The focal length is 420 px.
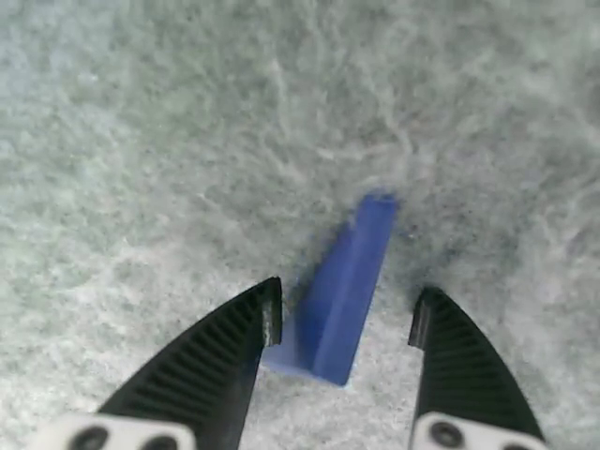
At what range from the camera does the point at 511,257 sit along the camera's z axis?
0.362 feet

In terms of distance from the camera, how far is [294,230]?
0.114 meters

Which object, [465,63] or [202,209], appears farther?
[202,209]

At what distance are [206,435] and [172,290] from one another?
2.25 inches

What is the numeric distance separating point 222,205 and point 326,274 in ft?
0.109

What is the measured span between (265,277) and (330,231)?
2.4 cm

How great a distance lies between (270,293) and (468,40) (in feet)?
0.247

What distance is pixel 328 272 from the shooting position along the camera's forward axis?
112mm

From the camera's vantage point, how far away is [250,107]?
0.337 feet

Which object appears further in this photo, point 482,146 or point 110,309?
point 110,309

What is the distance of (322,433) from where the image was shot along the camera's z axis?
0.471 ft

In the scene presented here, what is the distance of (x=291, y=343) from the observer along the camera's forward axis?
0.376ft

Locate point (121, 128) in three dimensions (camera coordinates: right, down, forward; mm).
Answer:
(-44, -23, 109)

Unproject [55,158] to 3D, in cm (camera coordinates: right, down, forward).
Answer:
(-6.4, -1.6, 11.4)

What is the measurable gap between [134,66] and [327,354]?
0.273ft

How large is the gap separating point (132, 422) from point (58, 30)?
0.290 feet

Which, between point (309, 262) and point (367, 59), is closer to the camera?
point (367, 59)

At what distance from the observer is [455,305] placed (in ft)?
0.361

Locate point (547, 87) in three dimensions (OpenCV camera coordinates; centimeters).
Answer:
(5.5, -2.9, 9.3)

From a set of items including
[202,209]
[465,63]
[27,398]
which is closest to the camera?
[465,63]

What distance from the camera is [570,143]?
0.097 m

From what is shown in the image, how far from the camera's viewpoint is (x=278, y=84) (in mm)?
100

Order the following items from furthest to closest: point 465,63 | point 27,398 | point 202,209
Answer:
point 27,398
point 202,209
point 465,63
